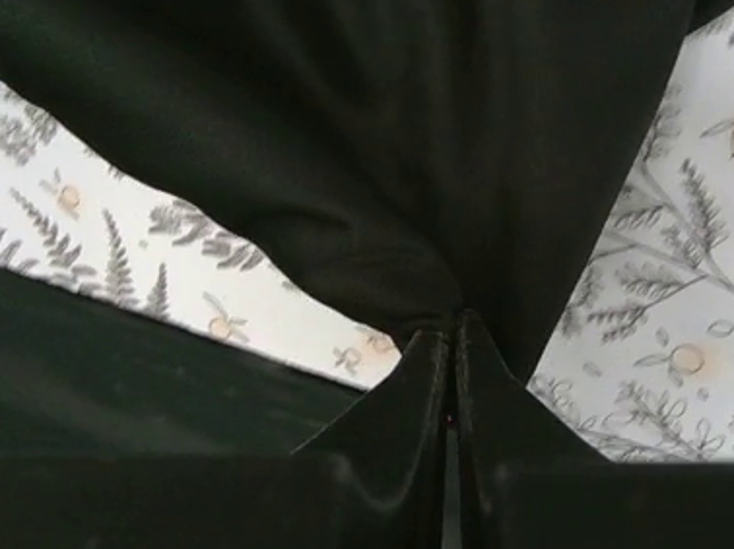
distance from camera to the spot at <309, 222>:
20.7 cm
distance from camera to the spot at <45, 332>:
32.2 cm
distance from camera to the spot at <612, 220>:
20.5 cm
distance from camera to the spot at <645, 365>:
21.7 cm
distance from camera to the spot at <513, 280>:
19.4 cm
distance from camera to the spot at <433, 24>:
19.2 cm
